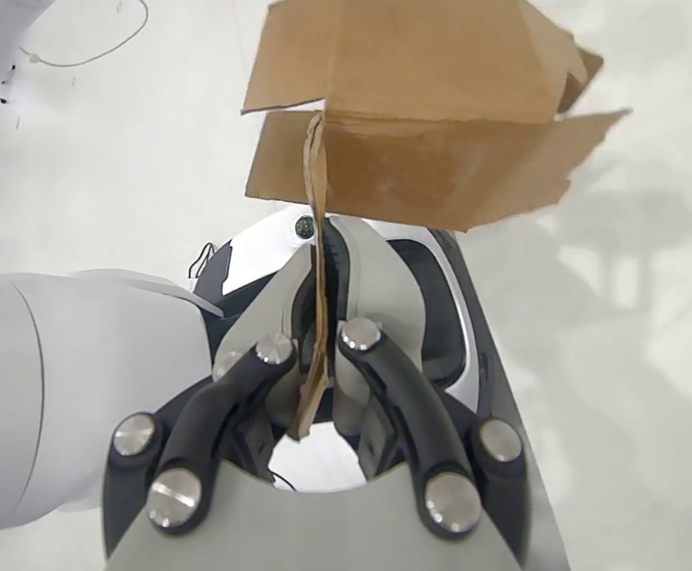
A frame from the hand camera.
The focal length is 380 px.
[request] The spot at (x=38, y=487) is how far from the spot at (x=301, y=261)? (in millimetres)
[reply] About 305 mm apart.
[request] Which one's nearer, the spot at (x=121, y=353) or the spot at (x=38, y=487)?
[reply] That would be the spot at (x=38, y=487).
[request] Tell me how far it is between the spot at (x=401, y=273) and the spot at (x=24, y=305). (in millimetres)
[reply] 316 mm
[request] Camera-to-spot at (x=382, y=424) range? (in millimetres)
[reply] Roughly 82 mm from the viewpoint.
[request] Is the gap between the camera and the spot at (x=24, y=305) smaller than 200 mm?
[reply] No.
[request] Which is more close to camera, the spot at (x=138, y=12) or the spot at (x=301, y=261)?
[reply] I'd say the spot at (x=301, y=261).
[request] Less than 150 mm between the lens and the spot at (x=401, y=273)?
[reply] Yes.
